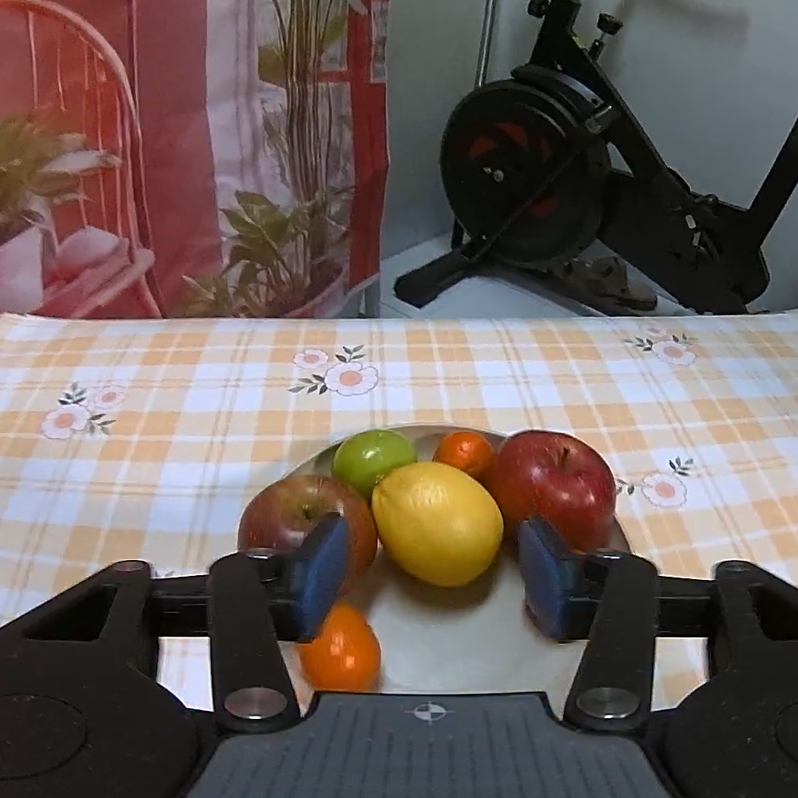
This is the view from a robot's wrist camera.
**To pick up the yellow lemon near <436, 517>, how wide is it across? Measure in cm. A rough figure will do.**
around 6 cm

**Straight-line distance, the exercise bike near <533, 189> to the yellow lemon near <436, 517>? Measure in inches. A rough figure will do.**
around 47 in

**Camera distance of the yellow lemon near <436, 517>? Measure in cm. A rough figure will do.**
around 26 cm

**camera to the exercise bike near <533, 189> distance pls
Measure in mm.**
around 1312 mm

